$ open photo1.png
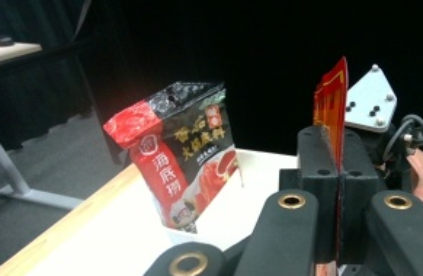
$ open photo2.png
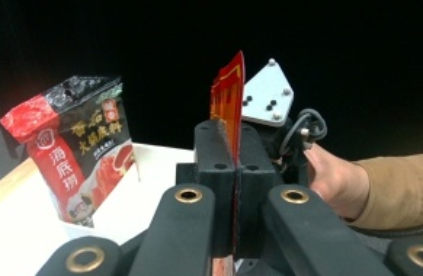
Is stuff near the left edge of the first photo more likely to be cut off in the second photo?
yes
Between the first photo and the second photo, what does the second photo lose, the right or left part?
left
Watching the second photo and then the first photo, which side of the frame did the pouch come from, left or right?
left
